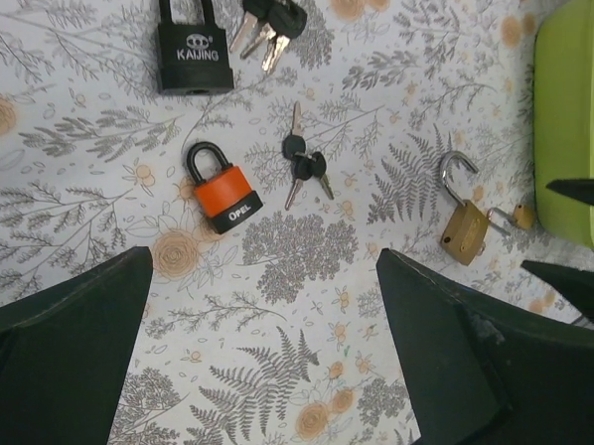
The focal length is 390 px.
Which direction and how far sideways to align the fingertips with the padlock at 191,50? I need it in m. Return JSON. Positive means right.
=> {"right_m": -0.056}
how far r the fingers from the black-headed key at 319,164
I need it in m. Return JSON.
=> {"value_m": 0.228}
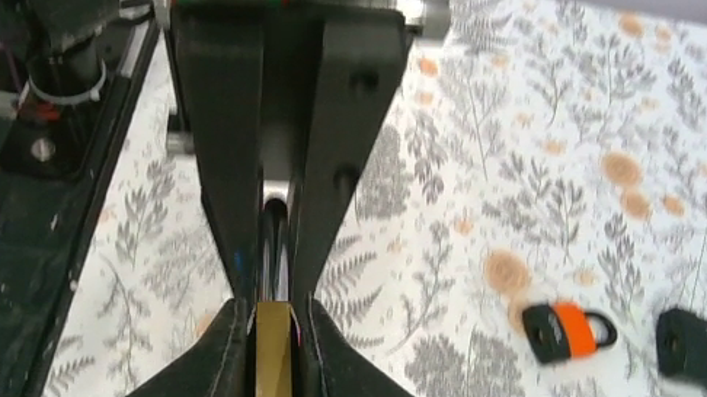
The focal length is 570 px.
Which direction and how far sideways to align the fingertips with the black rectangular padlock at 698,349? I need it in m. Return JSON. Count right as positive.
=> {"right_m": 0.315}
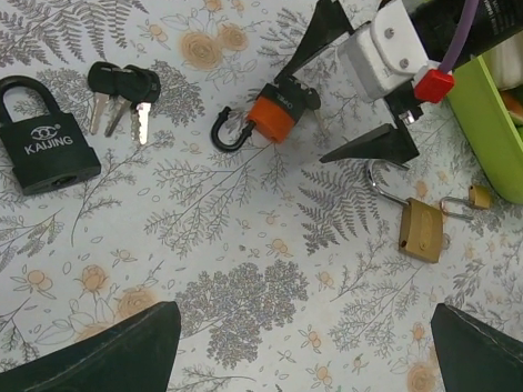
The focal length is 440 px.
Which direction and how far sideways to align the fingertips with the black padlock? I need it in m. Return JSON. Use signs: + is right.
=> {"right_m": -0.188}
